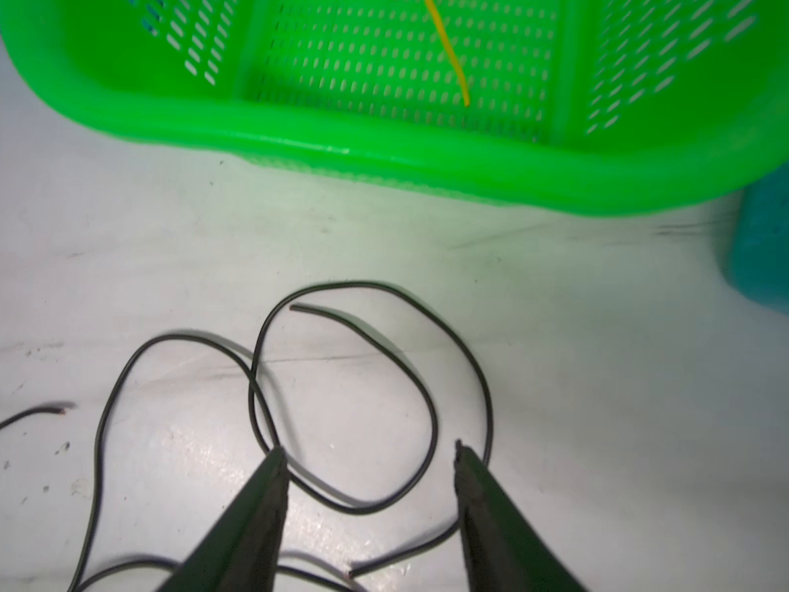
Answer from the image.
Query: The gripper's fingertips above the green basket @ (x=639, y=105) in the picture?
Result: no
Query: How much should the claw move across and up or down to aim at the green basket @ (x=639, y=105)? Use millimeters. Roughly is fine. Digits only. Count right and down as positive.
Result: [+109, -88]
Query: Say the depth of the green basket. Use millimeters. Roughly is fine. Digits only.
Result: 136
